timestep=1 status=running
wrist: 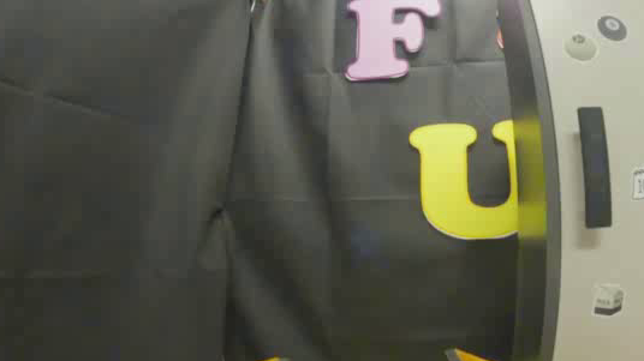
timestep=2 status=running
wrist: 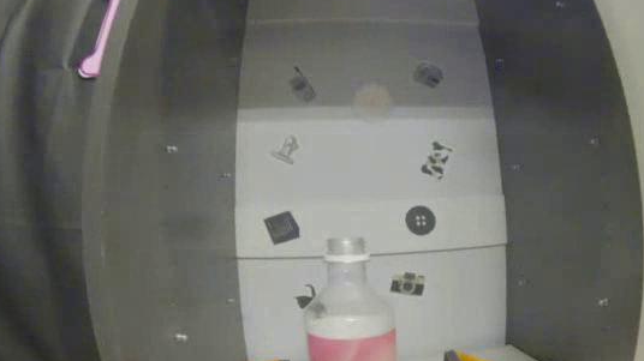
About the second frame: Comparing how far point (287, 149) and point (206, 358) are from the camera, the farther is point (287, 149).
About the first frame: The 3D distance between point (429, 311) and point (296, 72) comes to 87.5 centimeters.
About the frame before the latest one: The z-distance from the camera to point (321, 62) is 112.5 centimeters.
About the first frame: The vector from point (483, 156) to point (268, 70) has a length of 71.7 centimeters.
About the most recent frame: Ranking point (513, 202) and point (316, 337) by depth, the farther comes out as point (513, 202).
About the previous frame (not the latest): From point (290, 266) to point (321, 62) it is 68.9 centimeters.
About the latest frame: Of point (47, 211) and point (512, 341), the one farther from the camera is point (47, 211).
